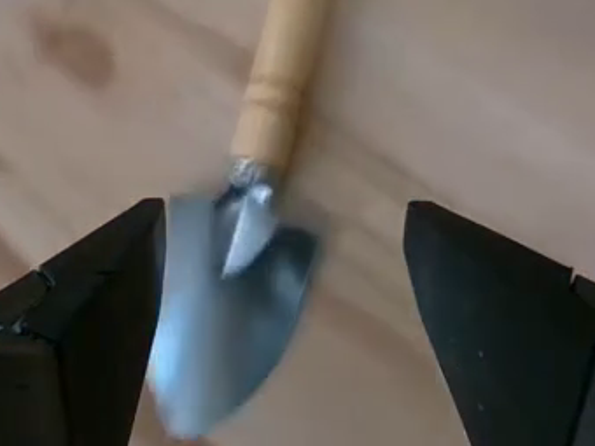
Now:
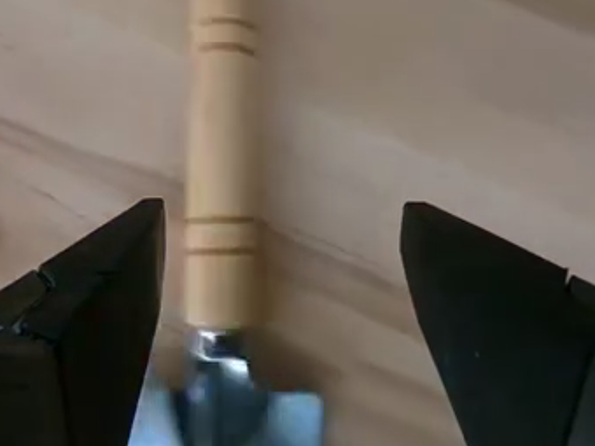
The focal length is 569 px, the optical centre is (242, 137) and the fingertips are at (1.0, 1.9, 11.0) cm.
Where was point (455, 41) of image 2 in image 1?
out of view
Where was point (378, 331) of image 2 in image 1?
[381, 201]
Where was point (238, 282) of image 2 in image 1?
[277, 135]
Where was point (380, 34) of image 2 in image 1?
out of view
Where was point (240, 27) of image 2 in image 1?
out of view
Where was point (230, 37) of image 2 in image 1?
out of view
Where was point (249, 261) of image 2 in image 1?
[288, 120]
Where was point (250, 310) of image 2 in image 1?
[281, 156]
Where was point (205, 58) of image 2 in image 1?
out of view
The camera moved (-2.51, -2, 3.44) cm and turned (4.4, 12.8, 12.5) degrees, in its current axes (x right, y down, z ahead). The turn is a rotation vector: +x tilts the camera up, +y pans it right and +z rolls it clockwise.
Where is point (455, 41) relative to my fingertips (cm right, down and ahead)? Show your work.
Match in image 1: out of view, so can't triangulate
Depth by eye ≈ 16.0 cm
Right of the camera = (x - centre x) * depth / focal length = (455 - 242) * 16.0 / 569 = 6.0 cm
Down from the camera = (y - centre y) * depth / focal length = (41 - 137) * 16.0 / 569 = -2.7 cm
From the fingertips = (right, down, depth) - fingertips = (6.0, -2.7, 16.0) - (1.0, 1.9, 11.0) = (5.0, -4.6, 5.0) cm
Between the fingers? no
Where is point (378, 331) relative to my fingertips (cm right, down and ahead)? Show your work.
Match in image 1: (381, 201)
Lens distortion: small
Corrected for the turn = (381, 201) rotated by (-4.4, -12.8, -12.5) degrees = (268, 225)
Shift in x = 268 - 378 = -110 px
Pixels from centre = 268 - 242 = 26 px
Depth = (focal length * move right - pixels from centre * move ahead) / shift = (569 * (-2.51) - 26 * 3.44) / (-110) = (-1428.19 - 89.44) / (-110) = -1517.63 / (-110) = 13.8 cm
Right of the camera = (x - centre x) * depth / focal length = (378 - 242) * 13.8 / 569 = 3.3 cm
Down from the camera = (y - centre y) * depth / focal length = (331 - 137) * 13.8 / 569 = 4.7 cm
From the fingertips = (right, down, depth) - fingertips = (3.3, 4.7, 13.8) - (1.0, 1.9, 11.0) = (2.3, 2.8, 2.8) cm
Between the fingers? no
